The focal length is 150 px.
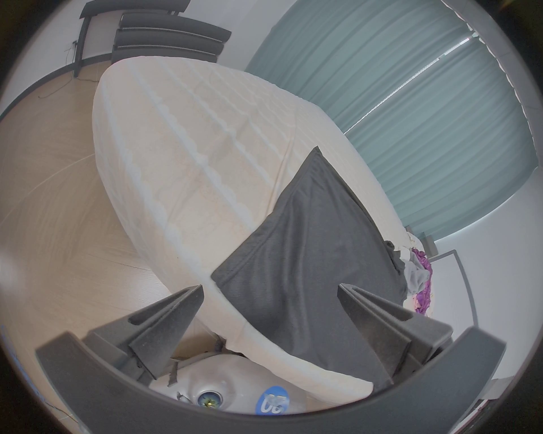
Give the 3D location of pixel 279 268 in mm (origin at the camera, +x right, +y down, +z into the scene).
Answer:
(9, 56, 155)

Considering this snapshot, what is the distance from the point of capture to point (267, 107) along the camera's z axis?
357 mm

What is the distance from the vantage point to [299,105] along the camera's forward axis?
628mm

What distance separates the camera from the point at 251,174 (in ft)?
0.666

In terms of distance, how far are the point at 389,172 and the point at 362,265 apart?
1549 mm

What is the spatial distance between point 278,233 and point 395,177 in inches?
68.32

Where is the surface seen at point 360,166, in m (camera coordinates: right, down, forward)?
(0.568, -0.315, 0.813)

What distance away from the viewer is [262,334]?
12.1cm

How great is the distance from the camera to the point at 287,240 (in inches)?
7.07

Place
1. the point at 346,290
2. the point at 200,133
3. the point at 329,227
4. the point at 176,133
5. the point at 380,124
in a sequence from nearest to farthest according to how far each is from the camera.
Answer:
the point at 346,290, the point at 176,133, the point at 200,133, the point at 329,227, the point at 380,124

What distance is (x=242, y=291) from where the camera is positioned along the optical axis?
12.7cm

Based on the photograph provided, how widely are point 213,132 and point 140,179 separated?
0.408 feet

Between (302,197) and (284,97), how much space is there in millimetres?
578

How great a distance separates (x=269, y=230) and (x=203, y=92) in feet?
0.996

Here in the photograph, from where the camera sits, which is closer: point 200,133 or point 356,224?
point 200,133

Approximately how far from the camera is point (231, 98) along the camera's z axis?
10.75 inches

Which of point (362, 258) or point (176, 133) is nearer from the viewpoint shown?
point (176, 133)

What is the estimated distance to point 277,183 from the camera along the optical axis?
224 millimetres

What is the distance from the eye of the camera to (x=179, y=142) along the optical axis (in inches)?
6.06

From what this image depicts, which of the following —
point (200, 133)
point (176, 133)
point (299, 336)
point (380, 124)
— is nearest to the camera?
point (299, 336)

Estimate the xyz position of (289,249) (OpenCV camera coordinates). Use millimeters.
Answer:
(22, 40, 174)

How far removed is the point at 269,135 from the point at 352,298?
30.6 cm

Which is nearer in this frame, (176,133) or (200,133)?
(176,133)
